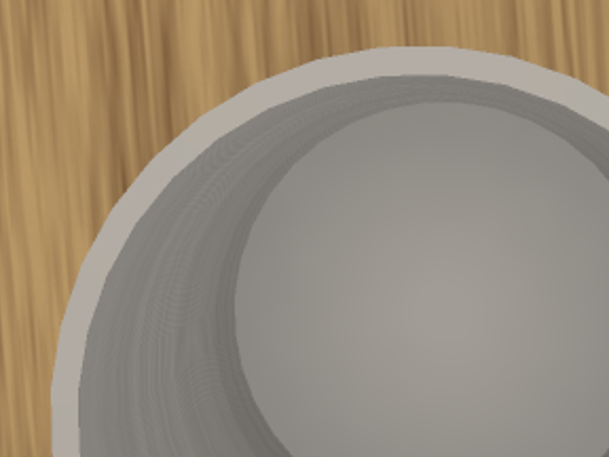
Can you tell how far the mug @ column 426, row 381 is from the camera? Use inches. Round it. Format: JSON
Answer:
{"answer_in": 8}
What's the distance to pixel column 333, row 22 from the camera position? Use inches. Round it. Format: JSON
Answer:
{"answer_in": 8}
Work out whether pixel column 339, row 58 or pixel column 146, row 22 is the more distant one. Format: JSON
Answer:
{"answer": "pixel column 146, row 22"}
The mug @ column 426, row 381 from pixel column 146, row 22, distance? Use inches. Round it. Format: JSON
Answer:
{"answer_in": 3}
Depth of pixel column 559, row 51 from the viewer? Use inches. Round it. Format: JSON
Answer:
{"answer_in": 8}
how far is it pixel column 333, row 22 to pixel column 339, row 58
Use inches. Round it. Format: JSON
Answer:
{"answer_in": 3}
